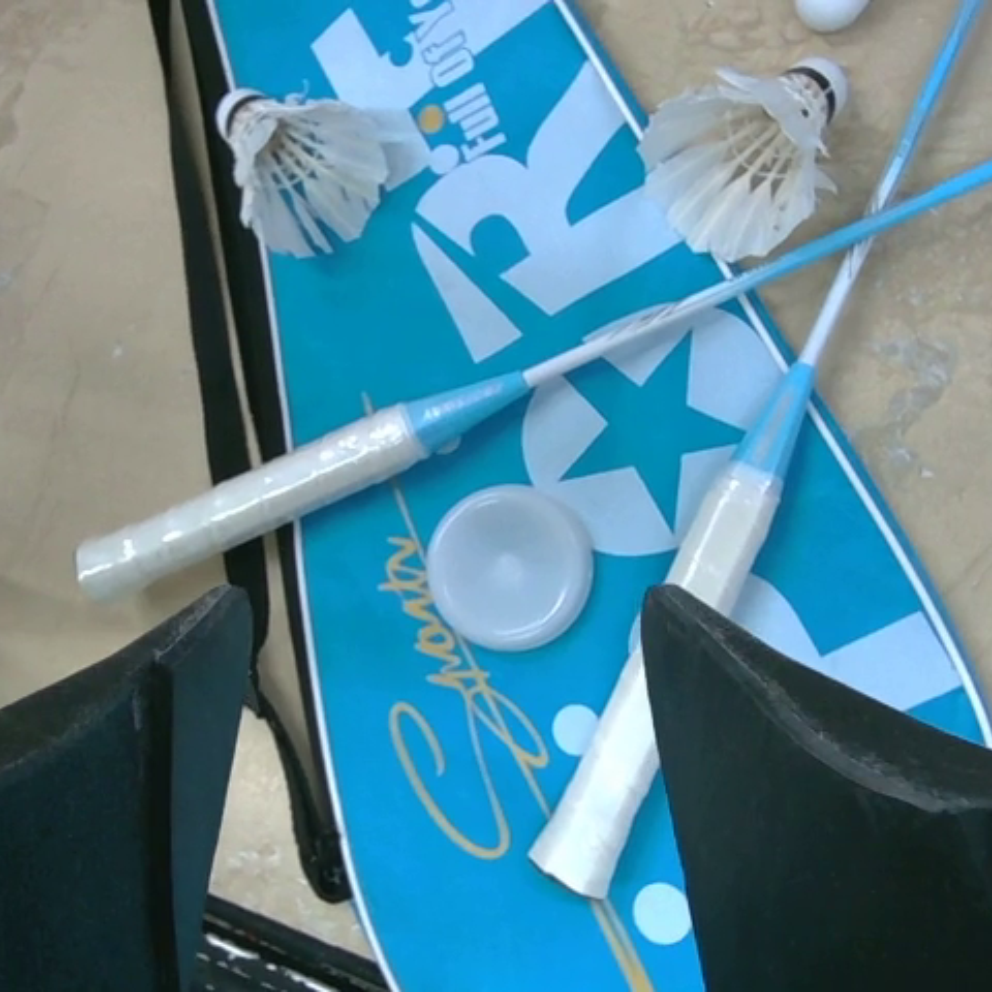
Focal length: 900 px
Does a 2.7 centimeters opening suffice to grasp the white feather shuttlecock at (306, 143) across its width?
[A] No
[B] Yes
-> A
